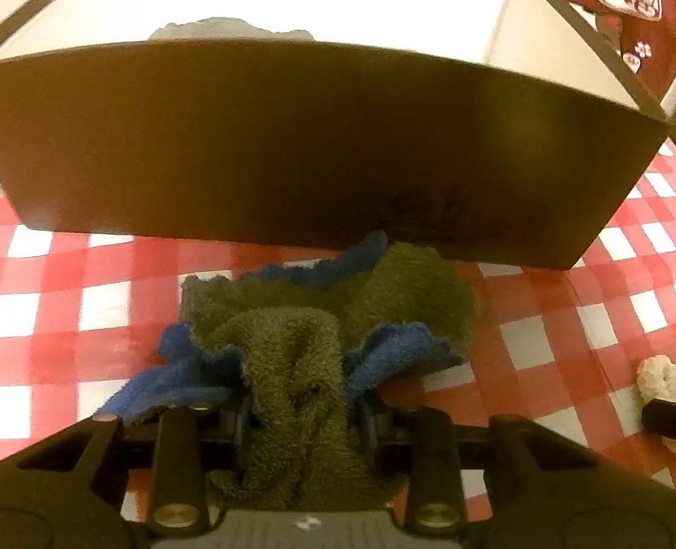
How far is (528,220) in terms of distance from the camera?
0.216m

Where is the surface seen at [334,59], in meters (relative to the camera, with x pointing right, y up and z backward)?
(0.000, 0.077, -0.148)

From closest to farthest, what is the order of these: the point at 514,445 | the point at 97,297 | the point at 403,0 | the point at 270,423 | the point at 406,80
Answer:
the point at 514,445 → the point at 270,423 → the point at 406,80 → the point at 97,297 → the point at 403,0

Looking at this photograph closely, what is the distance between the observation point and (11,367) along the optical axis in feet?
0.591

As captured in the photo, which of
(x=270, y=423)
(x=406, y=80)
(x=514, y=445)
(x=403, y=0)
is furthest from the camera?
(x=403, y=0)

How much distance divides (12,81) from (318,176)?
0.148 metres

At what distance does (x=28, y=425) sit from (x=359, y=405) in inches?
6.39

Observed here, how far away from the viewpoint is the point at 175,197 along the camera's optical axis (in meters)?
0.209

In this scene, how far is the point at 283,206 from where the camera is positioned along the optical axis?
0.214 m

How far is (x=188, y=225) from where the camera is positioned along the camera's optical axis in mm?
228

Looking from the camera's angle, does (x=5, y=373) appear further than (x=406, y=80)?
Yes

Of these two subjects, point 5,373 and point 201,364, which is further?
point 5,373

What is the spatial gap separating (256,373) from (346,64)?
0.366ft

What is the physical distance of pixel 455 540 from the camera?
5.6 cm

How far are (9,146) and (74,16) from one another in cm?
13.4

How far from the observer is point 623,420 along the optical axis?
0.201 meters

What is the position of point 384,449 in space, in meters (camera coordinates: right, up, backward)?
(0.012, -0.042, -0.102)

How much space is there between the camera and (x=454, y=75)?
15.1 centimetres

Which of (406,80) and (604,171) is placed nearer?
(406,80)

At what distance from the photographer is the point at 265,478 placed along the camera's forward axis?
0.123 metres

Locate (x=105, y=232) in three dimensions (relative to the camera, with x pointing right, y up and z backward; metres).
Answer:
(-0.134, 0.025, -0.232)

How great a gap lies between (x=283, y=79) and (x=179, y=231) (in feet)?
0.372

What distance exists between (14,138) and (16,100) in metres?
0.025
